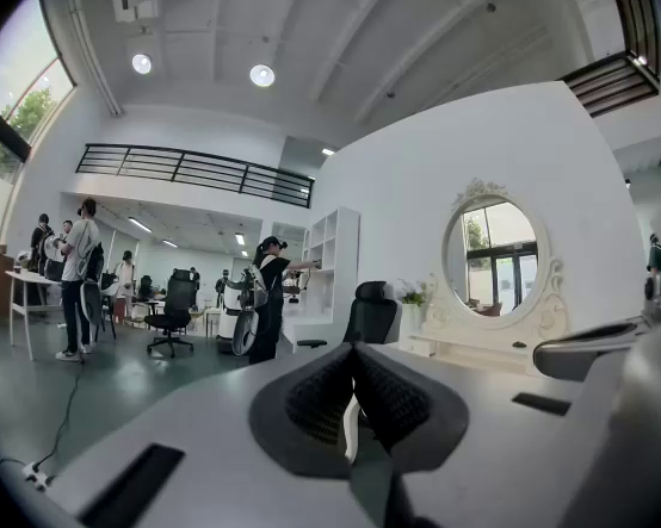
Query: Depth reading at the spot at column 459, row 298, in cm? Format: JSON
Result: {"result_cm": 75.2}
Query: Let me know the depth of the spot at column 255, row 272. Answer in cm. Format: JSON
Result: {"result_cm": 160.8}
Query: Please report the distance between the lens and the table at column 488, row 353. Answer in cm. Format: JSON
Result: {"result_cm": 54.8}
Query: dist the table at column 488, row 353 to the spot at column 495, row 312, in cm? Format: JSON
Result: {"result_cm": 18.1}
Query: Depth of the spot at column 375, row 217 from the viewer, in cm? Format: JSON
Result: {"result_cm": 151.2}
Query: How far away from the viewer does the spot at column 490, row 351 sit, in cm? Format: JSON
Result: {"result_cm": 53.5}
